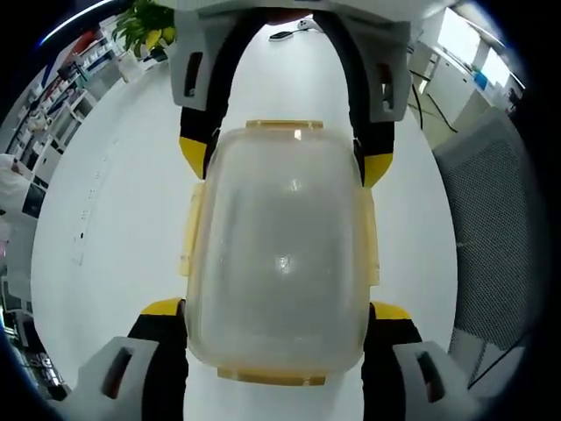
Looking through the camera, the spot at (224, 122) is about 235 mm away.
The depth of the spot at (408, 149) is 209 mm.
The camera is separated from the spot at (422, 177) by 192 mm.
